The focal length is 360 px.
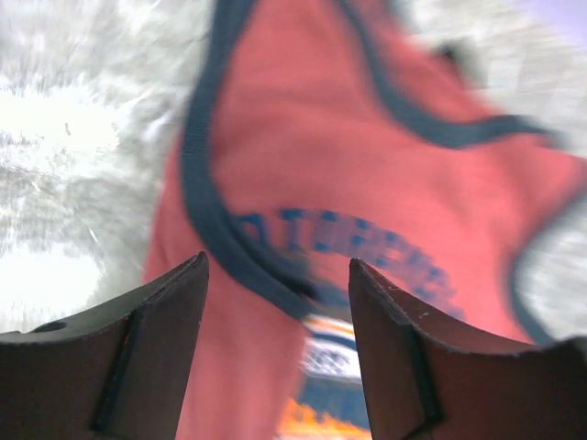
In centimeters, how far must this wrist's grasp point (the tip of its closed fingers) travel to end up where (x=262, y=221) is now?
6.1

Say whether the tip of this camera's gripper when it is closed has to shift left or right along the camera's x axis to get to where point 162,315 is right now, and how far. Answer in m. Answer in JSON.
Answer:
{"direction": "left", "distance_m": 0.029}

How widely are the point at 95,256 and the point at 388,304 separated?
0.151 metres

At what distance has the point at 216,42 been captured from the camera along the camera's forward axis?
17.7 cm

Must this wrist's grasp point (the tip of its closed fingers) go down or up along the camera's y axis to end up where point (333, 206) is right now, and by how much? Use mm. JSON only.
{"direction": "up", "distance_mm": 27}

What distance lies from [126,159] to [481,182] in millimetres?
230

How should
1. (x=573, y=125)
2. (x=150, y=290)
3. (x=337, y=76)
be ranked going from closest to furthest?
(x=150, y=290)
(x=337, y=76)
(x=573, y=125)

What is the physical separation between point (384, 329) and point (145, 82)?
156 millimetres

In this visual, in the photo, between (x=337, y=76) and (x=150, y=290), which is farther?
(x=337, y=76)

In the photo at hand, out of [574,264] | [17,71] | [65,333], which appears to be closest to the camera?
[65,333]

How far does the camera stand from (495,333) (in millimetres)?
303

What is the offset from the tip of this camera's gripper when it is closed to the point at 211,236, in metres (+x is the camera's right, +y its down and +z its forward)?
(-0.039, -0.010, 0.049)

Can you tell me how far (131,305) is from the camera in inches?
3.57

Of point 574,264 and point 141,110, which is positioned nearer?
point 141,110

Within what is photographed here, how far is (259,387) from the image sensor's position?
22.9 cm

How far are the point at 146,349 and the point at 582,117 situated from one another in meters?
0.351

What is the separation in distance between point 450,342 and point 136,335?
6.7cm

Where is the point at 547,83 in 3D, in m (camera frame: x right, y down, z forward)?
(0.188, -0.102, 0.262)

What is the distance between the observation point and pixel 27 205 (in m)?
0.165

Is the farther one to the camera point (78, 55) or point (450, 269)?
point (450, 269)

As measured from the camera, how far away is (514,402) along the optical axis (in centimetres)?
4.4

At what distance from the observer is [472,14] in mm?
226

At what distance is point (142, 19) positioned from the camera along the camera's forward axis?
0.165 meters

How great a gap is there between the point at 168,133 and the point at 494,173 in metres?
0.220

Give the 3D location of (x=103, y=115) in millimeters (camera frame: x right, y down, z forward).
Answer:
(-89, -51, 168)

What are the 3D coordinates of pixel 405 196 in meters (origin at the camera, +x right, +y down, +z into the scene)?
(0.076, -0.017, 0.239)

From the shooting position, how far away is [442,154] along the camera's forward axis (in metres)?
0.235
